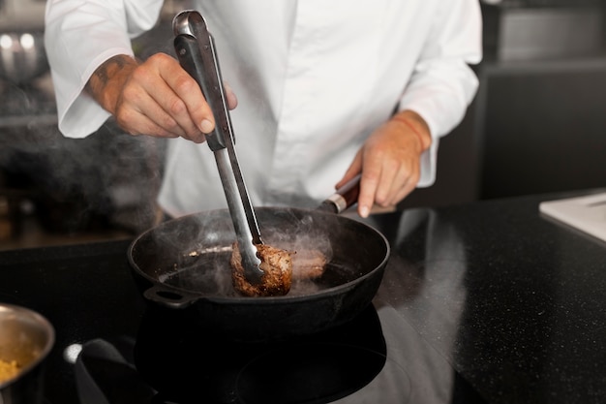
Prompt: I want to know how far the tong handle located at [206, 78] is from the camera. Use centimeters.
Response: Around 109.3 cm.

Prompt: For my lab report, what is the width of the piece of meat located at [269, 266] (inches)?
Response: Around 2.4 in.

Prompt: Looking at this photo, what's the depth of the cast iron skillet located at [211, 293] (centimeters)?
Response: Around 113.3 cm.

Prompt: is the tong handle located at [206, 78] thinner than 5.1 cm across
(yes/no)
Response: Yes.

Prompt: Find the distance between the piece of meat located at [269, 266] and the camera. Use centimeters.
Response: Around 109.4 cm.

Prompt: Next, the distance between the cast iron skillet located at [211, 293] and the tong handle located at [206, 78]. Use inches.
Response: Around 8.9 in.

